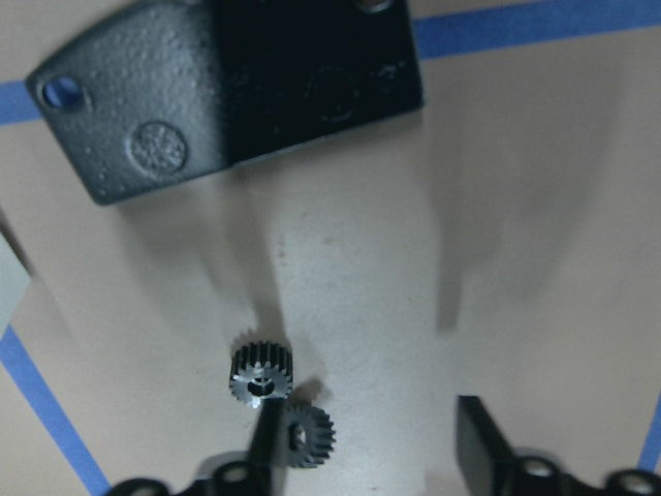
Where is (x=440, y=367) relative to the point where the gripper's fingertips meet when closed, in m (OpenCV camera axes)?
(0.028, -0.014, 0.019)

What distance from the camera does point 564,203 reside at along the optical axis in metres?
0.148

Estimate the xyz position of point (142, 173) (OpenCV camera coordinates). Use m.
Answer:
(-0.047, -0.019, 0.119)

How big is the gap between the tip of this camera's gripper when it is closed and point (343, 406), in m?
0.026

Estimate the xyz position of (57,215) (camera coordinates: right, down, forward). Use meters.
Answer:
(-0.077, -0.010, 0.134)

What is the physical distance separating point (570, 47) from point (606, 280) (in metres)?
0.082

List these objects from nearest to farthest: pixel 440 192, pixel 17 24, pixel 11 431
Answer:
pixel 17 24 → pixel 440 192 → pixel 11 431

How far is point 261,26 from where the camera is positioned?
0.344 ft

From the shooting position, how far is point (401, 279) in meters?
0.157

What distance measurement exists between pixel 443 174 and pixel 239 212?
0.060 m

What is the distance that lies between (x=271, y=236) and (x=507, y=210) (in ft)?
0.239

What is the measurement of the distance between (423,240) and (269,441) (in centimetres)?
7.4

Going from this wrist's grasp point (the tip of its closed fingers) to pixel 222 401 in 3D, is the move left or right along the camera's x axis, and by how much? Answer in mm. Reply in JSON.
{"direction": "left", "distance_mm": 53}

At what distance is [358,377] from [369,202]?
7.1cm

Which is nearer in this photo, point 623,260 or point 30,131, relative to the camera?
point 30,131

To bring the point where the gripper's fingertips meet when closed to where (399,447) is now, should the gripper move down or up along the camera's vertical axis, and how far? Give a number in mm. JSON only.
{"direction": "down", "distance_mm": 26}

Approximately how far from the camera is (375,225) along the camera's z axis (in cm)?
14.5

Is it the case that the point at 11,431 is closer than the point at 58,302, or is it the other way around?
the point at 58,302

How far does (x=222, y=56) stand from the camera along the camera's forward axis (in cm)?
10.7

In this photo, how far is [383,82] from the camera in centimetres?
11.3

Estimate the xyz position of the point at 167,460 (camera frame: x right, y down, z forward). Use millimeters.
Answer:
(-66, 84, 190)

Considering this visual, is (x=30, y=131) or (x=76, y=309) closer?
(x=30, y=131)

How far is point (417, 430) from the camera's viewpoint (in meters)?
0.197

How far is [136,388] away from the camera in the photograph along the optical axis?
0.169 metres

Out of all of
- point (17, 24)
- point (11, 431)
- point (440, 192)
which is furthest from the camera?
point (11, 431)

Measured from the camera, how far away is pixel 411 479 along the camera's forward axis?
21.4 cm

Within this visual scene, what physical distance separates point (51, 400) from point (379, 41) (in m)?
0.160
